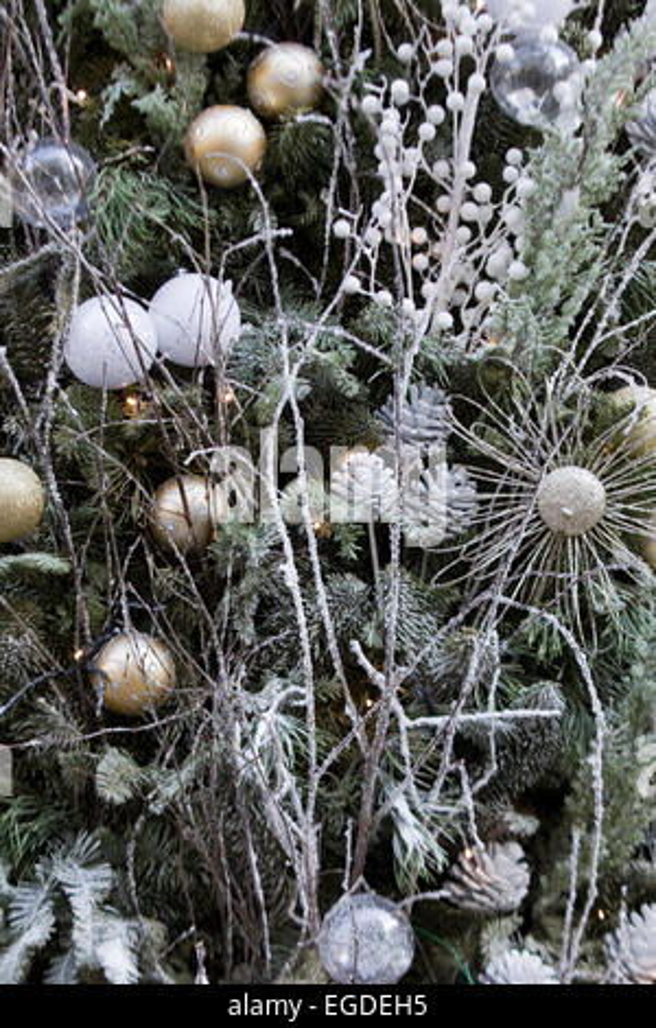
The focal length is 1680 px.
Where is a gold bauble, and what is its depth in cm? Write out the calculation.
Location: (134, 674)
Edge pixels: (106, 705), (160, 644)
Span in pixels = sqrt((160 - 106)^2 + (705 - 644)^2) = 81 px
Physical span: about 7.2 cm
Distance from the camera = focal length * physical span / span in pixels = 1680 * 7.2 / 81 = 149.3 cm
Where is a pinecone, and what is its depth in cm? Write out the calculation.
Location: (488, 880)
Edge pixels: (444, 895), (525, 865)
Span in pixels = sqrt((525 - 444)^2 + (895 - 865)^2) = 86 px
Physical span: about 6.8 cm
Distance from the camera = focal length * physical span / span in pixels = 1680 * 6.8 / 86 = 132.8 cm
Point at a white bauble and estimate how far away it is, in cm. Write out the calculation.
Location: (195, 320)
Edge pixels: (193, 366), (195, 276)
Span in pixels = sqrt((195 - 193)^2 + (366 - 276)^2) = 90 px
Physical span: about 8.4 cm
Distance from the camera = focal length * physical span / span in pixels = 1680 * 8.4 / 90 = 156.8 cm
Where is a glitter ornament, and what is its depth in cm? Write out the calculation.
Location: (366, 941)
Edge pixels: (320, 935), (414, 948)
Span in pixels = sqrt((414 - 320)^2 + (948 - 935)^2) = 95 px
Physical span: about 7.2 cm
Distance from the camera = focal length * physical span / span in pixels = 1680 * 7.2 / 95 = 127.3 cm
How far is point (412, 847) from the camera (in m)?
1.363
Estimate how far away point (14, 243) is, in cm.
167.0
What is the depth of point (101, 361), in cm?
152.8
